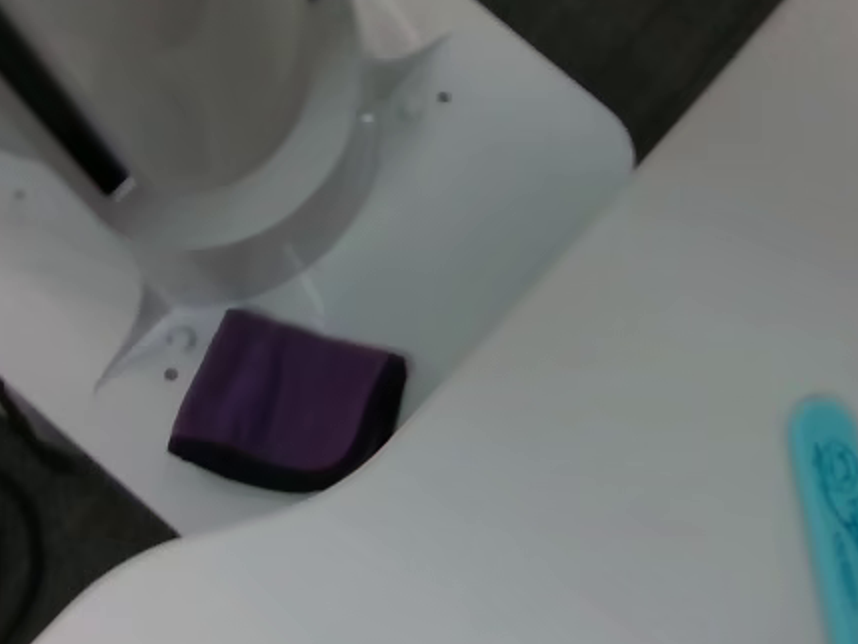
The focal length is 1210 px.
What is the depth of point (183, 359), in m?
0.769
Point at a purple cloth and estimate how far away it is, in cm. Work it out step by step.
Pixel: (289, 409)
Edges: (267, 486), (311, 333)
Size in the image = sqrt((311 - 267)^2 + (486 - 333)^2) = 159 px
Actual size ≈ 10.0 cm
Distance = focal length * actual size / size in the image = 1210 * 10.0 / 159 = 76.1 cm
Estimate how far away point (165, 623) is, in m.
0.249
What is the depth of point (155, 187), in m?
0.647
